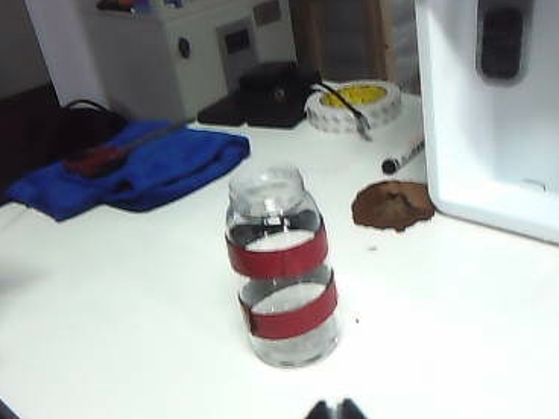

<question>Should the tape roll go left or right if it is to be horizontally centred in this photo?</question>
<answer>Left.</answer>
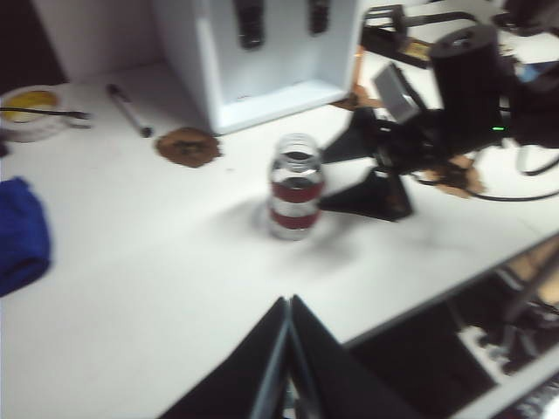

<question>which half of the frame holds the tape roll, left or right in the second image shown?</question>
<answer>Left.</answer>
